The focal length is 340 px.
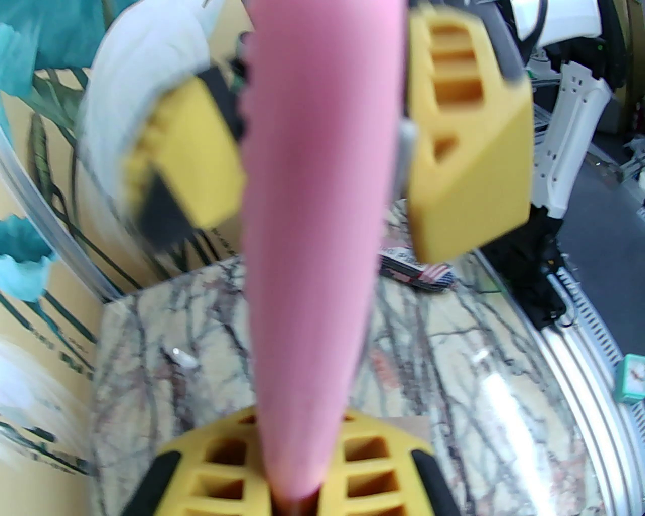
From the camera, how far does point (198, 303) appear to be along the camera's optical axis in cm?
57.7

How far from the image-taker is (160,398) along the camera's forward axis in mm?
454

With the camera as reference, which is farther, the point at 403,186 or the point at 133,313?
the point at 133,313

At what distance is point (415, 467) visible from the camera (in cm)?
5.3

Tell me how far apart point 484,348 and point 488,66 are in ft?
1.401

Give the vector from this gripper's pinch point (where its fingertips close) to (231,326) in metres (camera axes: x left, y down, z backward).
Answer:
(0.094, 0.080, -0.432)

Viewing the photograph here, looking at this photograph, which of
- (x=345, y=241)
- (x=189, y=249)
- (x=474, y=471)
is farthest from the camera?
(x=189, y=249)

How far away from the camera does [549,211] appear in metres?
0.304

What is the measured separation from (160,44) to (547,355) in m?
0.717

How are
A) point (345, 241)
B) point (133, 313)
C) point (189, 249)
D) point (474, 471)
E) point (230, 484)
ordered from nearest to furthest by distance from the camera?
point (345, 241)
point (230, 484)
point (474, 471)
point (133, 313)
point (189, 249)

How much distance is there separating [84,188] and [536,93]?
56.34 inches

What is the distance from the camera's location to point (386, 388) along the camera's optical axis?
387mm

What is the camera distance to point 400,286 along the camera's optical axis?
0.489 metres

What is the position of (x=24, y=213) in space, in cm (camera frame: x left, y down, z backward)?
(51.7, -6.6, -48.3)

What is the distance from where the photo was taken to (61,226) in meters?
0.561

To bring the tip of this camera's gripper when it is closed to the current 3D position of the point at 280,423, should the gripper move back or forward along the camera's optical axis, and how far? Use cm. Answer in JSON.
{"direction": "back", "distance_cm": 4.6}

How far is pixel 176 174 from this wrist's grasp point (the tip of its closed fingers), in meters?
0.074

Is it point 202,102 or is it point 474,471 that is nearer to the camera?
point 202,102

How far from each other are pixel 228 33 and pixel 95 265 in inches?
21.41

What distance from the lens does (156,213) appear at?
0.090 meters

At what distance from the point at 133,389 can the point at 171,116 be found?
0.524 m

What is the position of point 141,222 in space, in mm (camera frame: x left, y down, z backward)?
(41, -7, -86)

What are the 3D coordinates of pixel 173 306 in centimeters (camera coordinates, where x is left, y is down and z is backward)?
(22.2, 10.8, -59.1)

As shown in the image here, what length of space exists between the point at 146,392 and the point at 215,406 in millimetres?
133

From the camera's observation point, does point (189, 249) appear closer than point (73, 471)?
No

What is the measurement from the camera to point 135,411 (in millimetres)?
445

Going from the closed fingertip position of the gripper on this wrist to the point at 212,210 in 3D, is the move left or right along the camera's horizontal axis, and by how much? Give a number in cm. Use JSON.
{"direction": "left", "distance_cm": 2.2}
